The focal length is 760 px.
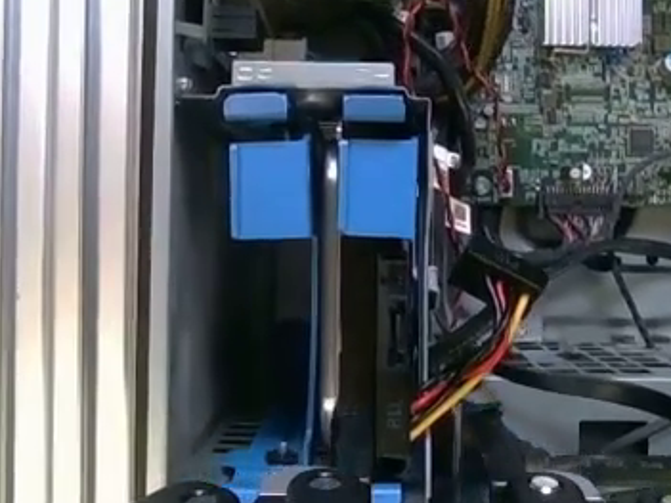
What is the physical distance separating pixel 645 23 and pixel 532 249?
0.116 metres

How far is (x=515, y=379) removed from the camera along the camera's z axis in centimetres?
25.6

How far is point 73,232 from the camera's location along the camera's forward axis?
0.361m

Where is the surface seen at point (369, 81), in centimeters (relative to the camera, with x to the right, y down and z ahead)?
(0.9, -4.6, 20.3)

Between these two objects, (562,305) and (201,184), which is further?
(562,305)

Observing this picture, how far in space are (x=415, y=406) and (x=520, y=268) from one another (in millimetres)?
46

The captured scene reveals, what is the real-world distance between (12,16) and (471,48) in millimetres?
222

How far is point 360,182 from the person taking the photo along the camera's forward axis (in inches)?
8.06

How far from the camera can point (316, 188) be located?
213 millimetres

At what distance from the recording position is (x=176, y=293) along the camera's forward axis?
0.217 m

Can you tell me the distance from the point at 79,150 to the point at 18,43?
5.9 cm

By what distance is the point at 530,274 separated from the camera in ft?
0.655

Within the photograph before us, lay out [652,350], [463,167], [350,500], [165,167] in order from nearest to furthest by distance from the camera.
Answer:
1. [350,500]
2. [165,167]
3. [463,167]
4. [652,350]

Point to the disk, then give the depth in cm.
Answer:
(274, 188), 20.5 cm

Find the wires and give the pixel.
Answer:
(482,354)

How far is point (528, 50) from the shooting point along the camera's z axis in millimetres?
335

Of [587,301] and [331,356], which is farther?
[587,301]

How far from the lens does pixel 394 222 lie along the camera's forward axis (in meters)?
0.204

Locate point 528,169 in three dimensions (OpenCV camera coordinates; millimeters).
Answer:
(87, -37, 336)
